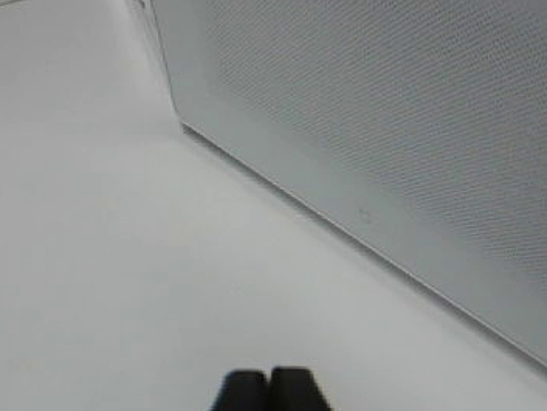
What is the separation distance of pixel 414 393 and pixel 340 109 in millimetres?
148

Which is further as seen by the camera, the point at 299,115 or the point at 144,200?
the point at 144,200

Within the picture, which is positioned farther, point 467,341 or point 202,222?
point 202,222

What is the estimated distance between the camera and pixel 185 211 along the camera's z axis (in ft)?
1.586

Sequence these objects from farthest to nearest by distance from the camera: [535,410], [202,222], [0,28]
1. [0,28]
2. [202,222]
3. [535,410]

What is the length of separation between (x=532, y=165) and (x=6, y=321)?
0.975 ft

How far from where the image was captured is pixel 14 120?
55.9cm

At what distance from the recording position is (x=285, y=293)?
1.421 ft

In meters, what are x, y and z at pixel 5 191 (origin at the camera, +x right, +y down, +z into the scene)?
(-0.179, -0.009, 0.509)

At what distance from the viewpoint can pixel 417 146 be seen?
35.5 centimetres

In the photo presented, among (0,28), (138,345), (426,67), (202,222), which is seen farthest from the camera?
(0,28)

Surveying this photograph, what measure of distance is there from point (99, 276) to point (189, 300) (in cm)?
5.9

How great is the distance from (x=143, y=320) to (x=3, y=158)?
0.595 feet

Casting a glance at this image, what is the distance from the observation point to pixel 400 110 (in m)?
0.352

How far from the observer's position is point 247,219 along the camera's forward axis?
0.475 m

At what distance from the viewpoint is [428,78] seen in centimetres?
32.6

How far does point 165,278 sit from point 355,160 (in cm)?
13.4

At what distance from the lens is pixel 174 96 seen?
1.718 ft

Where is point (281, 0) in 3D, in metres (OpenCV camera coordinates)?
(0.004, -0.100, 0.378)

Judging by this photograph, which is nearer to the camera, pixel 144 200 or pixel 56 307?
pixel 56 307

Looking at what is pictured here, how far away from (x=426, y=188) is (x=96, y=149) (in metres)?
0.256

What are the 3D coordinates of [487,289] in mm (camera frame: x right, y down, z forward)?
(105, 41, 376)

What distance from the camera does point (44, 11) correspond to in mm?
653
